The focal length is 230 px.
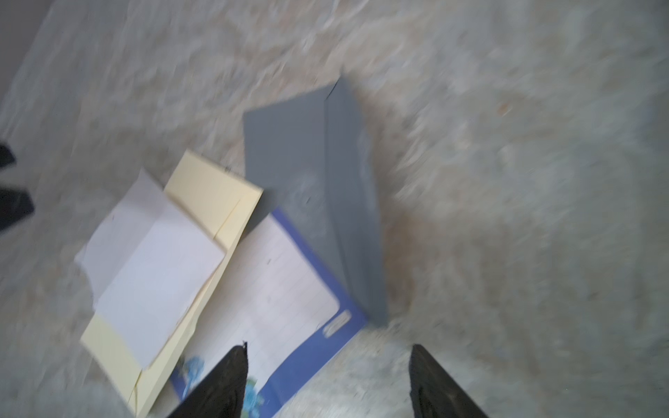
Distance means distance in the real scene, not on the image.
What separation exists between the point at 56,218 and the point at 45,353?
0.514 feet

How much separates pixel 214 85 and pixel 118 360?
300mm

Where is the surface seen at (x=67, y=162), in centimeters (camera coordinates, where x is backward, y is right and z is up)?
(-33.1, -35.9, 8.4)

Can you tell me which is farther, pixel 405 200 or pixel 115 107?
pixel 115 107

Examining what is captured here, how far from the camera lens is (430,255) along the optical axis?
0.183 meters

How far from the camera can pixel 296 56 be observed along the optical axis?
26.5 centimetres

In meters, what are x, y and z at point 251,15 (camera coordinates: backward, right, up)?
(-0.302, -0.092, 0.253)

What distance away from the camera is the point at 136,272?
0.252 m

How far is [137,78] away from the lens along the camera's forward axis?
0.334 metres

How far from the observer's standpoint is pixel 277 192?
228 mm

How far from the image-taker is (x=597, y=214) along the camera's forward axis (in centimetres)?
16.2

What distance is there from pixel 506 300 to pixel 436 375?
0.428 ft

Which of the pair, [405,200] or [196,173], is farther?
[196,173]

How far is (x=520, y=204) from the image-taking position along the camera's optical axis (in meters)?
0.175

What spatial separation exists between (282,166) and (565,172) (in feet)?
0.748

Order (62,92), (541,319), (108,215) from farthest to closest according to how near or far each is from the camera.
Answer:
(62,92), (108,215), (541,319)

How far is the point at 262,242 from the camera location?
0.720 feet
